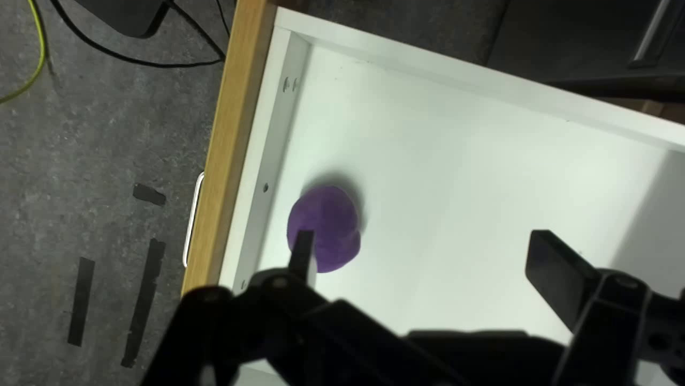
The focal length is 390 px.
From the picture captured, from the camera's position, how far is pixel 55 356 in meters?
1.402

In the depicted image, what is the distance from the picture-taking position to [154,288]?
1.289 meters

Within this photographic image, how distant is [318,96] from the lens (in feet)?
1.219

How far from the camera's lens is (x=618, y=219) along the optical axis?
399 mm

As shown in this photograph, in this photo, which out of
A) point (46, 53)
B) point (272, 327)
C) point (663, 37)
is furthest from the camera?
point (46, 53)

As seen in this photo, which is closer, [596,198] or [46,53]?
[596,198]

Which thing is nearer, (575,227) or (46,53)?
(575,227)

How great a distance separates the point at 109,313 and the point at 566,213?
4.709ft

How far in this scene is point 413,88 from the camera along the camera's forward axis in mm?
365

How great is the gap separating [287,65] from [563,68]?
0.467 meters

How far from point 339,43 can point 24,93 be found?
127.1 centimetres

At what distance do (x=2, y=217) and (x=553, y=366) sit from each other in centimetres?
164.1

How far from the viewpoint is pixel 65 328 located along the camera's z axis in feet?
4.479

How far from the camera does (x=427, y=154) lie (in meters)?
0.393

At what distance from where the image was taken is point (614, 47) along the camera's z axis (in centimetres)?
44.4

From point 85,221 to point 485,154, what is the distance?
1.290 meters

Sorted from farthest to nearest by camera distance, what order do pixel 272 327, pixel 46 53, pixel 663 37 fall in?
pixel 46 53, pixel 663 37, pixel 272 327

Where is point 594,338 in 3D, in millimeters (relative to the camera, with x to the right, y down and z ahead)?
(55, 31, 86)

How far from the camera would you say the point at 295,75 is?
328mm

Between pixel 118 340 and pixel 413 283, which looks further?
pixel 118 340

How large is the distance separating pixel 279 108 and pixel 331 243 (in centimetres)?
13.8

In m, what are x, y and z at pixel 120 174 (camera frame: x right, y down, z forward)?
(-0.676, -0.058, 1.188)

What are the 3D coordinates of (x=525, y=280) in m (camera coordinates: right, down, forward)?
(0.198, 0.095, 0.427)
